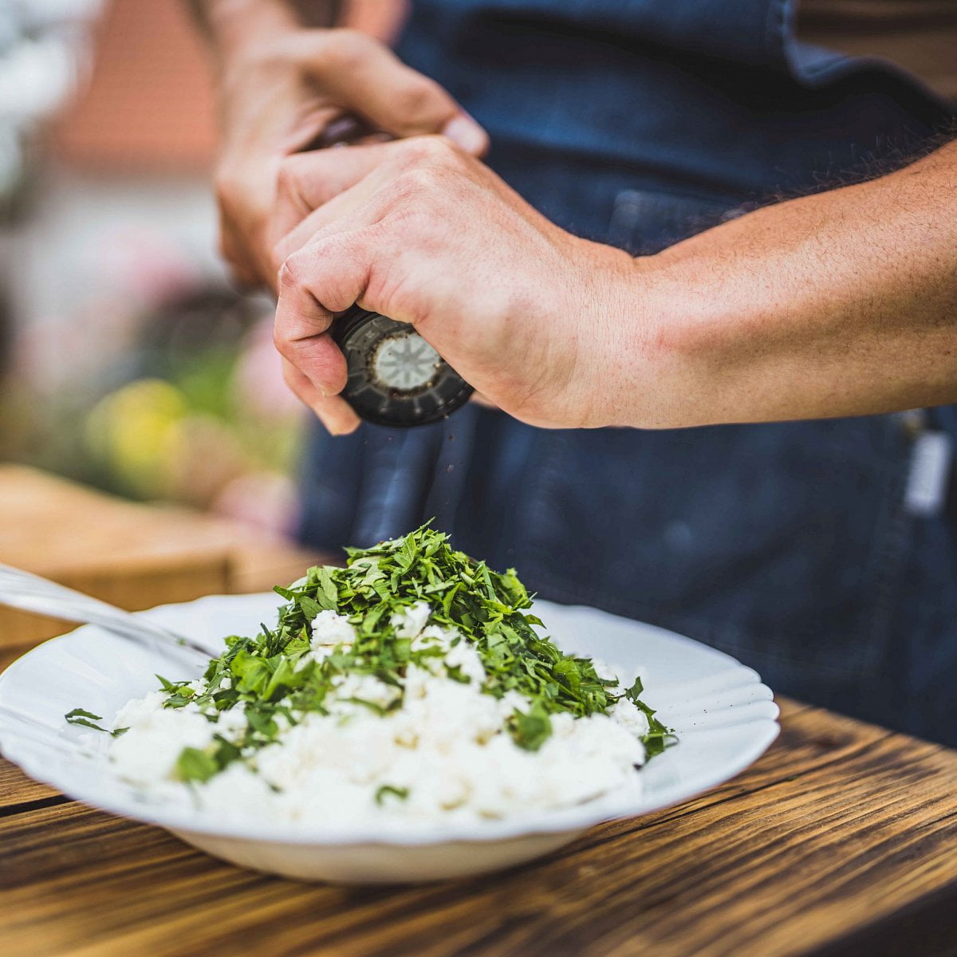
I'd like the real length of the white crumbled cheese at x=389, y=747, please. [cm] Return JSON.
Answer: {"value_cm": 16.5}
